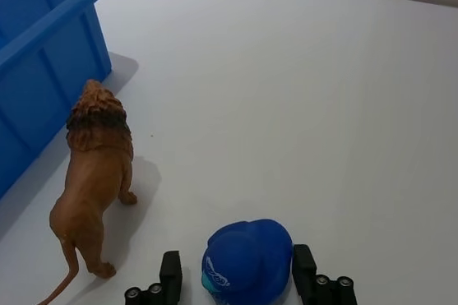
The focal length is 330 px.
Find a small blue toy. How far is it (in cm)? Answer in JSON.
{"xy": [246, 265], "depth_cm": 15.1}
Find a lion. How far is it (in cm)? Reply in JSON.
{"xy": [99, 136], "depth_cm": 16.5}
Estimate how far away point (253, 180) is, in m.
0.222
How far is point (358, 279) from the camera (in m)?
0.181
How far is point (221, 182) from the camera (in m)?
0.220
